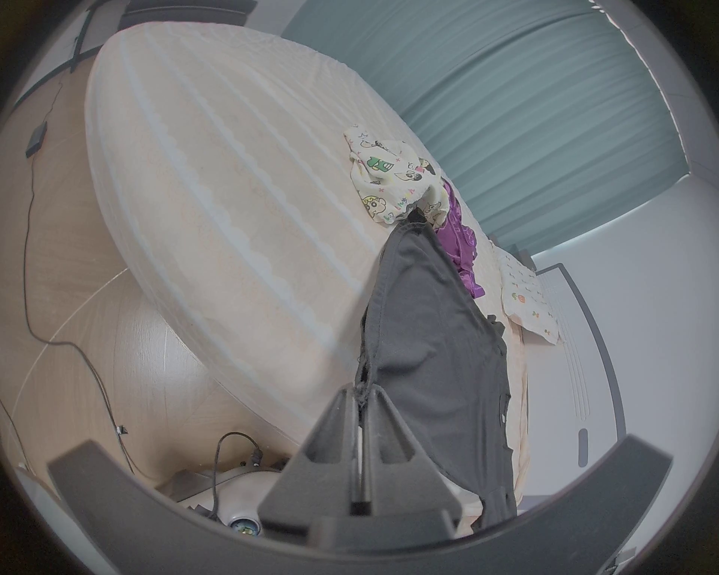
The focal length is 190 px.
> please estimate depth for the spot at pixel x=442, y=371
26.8 cm
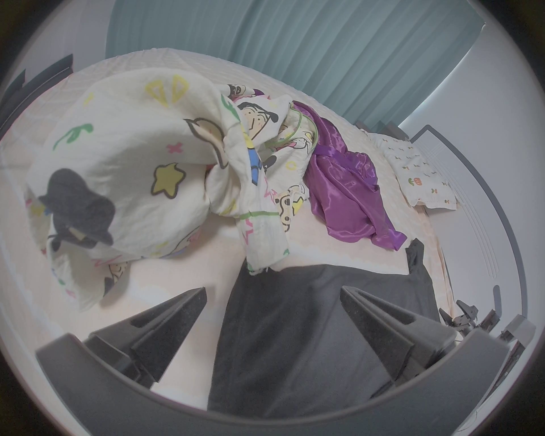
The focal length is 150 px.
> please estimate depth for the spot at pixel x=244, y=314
9.9 cm
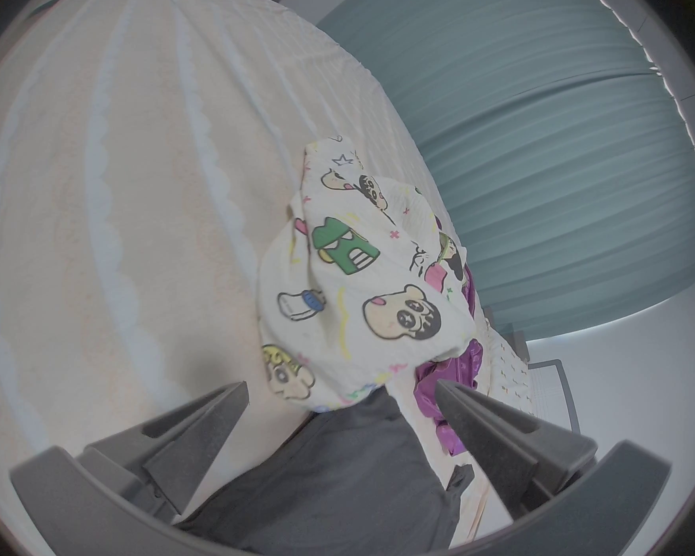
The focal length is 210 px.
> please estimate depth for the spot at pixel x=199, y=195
11.1 cm
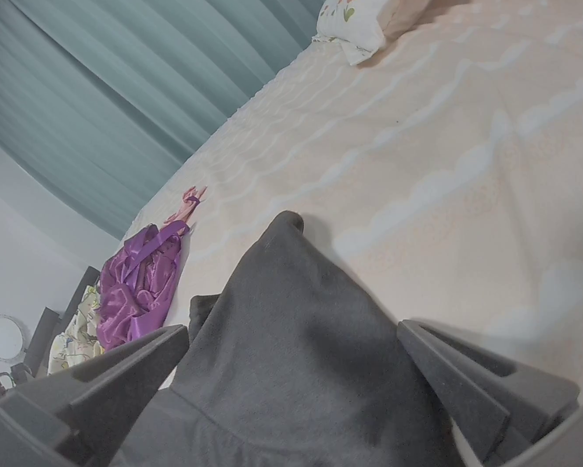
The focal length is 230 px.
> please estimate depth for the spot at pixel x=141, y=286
30.4 cm
